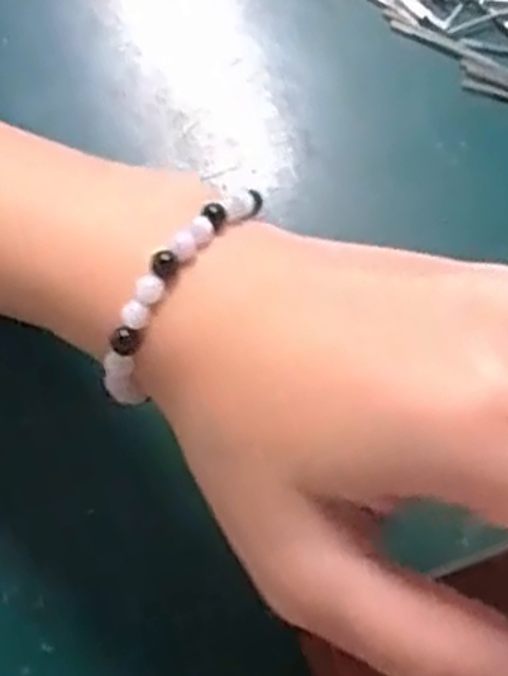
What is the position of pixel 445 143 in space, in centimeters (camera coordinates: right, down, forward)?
(5.9, -6.1, 30.2)

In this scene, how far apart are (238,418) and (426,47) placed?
18.5 cm

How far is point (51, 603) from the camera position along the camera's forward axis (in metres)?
0.256

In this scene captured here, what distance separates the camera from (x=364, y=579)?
0.175 meters

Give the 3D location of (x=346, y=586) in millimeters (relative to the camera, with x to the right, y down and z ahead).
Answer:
(15, 41, 175)

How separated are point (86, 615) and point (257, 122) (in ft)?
0.498

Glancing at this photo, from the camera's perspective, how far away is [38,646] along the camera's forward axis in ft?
0.836

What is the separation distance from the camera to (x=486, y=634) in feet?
0.566

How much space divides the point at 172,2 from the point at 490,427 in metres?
0.212

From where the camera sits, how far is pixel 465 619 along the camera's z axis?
0.572ft

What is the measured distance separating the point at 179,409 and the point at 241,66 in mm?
158

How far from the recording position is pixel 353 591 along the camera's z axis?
6.89 inches

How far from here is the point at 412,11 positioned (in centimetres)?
31.9

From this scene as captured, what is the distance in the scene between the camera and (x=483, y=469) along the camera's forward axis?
0.518ft

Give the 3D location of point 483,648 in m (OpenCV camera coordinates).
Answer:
(0.037, 0.049, 0.172)

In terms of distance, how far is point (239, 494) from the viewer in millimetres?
179

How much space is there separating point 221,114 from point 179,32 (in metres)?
0.034
